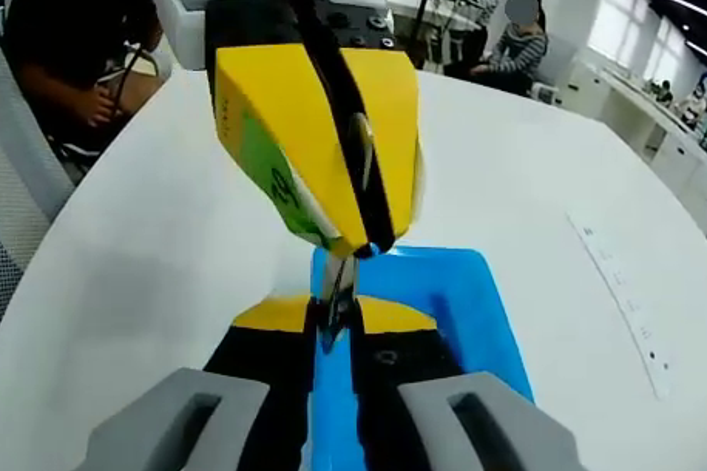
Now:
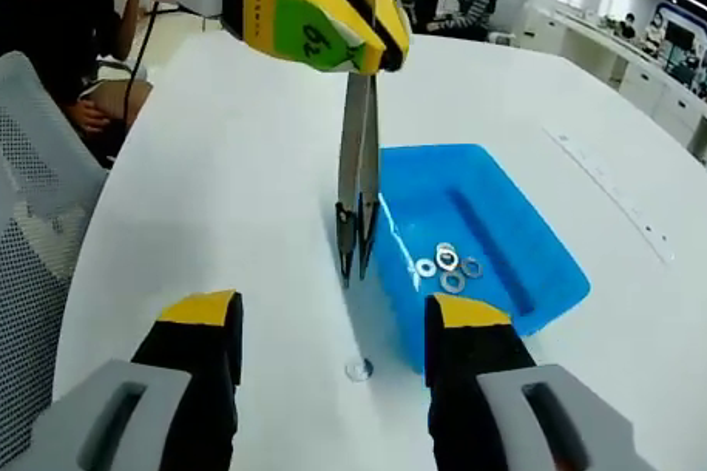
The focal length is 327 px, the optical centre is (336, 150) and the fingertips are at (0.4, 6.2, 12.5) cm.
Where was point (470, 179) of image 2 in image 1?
[459, 291]
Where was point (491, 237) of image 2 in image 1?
[465, 365]
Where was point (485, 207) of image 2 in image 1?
[467, 329]
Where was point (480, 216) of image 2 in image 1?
[459, 335]
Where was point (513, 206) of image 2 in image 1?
[498, 342]
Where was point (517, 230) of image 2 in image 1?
[494, 367]
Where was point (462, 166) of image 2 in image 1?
[455, 275]
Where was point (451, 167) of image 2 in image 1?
[443, 273]
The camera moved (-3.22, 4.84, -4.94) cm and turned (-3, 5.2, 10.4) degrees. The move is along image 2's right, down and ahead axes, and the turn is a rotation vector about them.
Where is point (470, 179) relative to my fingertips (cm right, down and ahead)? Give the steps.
Same point in image 1: (459, 291)
Lens distortion: too large to triangulate
Depth ≈ 27.3 cm
Right of the camera ≈ 11.9 cm
Down from the camera ≈ 2.6 cm
From the fingertips = (right, down, depth) - fingertips = (11.9, 2.6, 27.3) - (0.4, 6.2, 12.5) = (11.5, -3.6, 14.8) cm
If I closed now, would that point be between the fingertips? no
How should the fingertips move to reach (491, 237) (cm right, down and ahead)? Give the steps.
Same point in image 1: (465, 365)
Lens distortion: too large to triangulate
Depth ≈ 24.1 cm
Right of the camera ≈ 12.8 cm
Down from the camera ≈ 7.1 cm
From the fingertips = (right, down, depth) - fingertips = (12.8, 7.1, 24.1) - (0.4, 6.2, 12.5) = (12.4, 0.9, 11.6) cm
If I closed now, would that point be between the fingertips? no
